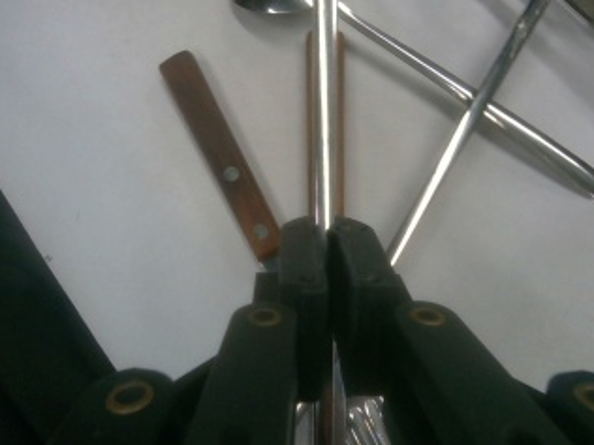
### How far away does the spot at column 93, row 271 sit from the point where this was shot? In metres, please. Digits only.
0.174

### Would you say the spot at column 153, row 74 sits under 0.1 metres away from the camera?
no

### Can you tell if the spot at column 14, row 404 is closer to the camera than the spot at column 401, row 91?
no

### Please estimate how far the spot at column 14, row 404 lies from the spot at column 568, row 160. In metres, please. Digits only.
0.281

### So how far away from us is the spot at column 568, row 160 in this picture? In metres, please. Digits only.
0.164

### Under 0.08 metres from the camera, the spot at column 534, row 149?
no

